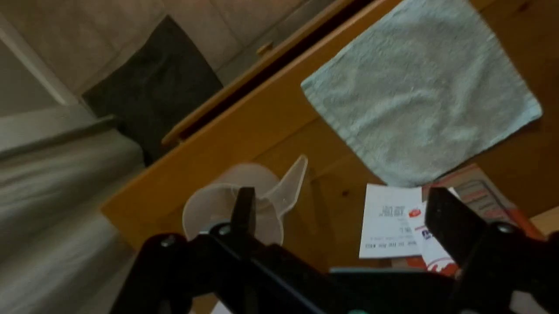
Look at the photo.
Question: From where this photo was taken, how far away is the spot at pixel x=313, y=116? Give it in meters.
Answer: 0.458 meters.

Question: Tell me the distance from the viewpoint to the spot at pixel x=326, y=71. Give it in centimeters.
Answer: 43.8 centimeters.

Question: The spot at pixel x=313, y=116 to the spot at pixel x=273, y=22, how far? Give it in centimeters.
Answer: 83.6 centimeters.

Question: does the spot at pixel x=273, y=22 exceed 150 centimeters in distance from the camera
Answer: No.

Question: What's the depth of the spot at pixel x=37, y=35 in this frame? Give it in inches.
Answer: 53.0 inches.

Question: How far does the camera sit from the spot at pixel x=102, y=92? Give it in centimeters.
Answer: 134.1 centimeters.

